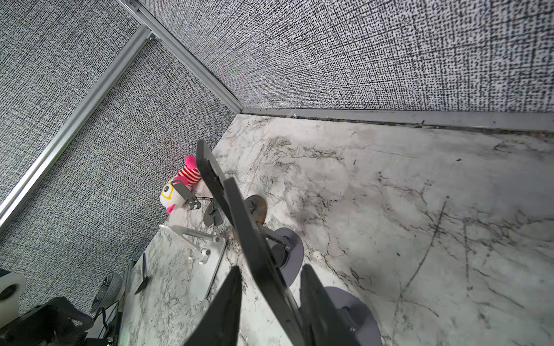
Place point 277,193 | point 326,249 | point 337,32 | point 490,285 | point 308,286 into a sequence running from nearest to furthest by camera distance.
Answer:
1. point 308,286
2. point 490,285
3. point 326,249
4. point 337,32
5. point 277,193

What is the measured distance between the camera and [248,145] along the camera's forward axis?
0.57 m

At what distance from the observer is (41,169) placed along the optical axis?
1.923 feet

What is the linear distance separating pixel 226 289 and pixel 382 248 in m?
0.20

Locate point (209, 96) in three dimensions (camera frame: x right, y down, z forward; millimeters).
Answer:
(-246, -268, 797)

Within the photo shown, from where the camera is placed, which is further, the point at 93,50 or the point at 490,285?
the point at 93,50

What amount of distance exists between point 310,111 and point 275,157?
0.463 feet

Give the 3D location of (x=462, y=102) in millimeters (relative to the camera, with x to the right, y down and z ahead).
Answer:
(236, -72, 235)

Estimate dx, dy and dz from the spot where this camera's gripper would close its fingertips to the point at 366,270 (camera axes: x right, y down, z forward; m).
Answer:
(0.108, 0.056, 0.117)

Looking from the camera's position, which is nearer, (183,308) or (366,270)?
(366,270)

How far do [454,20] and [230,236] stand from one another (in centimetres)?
43.9

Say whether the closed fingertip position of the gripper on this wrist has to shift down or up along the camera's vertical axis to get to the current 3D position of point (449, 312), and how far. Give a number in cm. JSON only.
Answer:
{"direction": "down", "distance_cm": 6.1}

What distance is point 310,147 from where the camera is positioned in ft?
1.24

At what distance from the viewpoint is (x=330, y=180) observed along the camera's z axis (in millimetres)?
305

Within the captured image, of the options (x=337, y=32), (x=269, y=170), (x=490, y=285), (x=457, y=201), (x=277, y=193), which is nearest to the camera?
(x=490, y=285)

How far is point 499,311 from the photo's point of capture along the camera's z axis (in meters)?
0.14

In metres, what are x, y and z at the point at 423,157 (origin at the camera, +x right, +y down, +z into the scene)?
(0.183, -0.009, 0.228)

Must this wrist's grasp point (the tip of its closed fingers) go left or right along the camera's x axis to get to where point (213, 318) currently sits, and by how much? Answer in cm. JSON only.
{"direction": "left", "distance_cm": 1.7}

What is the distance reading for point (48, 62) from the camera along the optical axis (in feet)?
1.82

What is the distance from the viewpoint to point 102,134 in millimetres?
657

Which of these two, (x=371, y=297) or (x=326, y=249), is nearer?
(x=371, y=297)

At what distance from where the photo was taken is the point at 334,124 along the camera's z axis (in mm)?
362

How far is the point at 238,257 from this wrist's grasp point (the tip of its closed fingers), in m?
0.29

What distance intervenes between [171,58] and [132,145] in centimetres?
33.1

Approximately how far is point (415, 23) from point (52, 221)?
1.03m

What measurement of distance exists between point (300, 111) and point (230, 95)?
0.41 metres

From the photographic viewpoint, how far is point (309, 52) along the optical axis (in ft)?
1.13
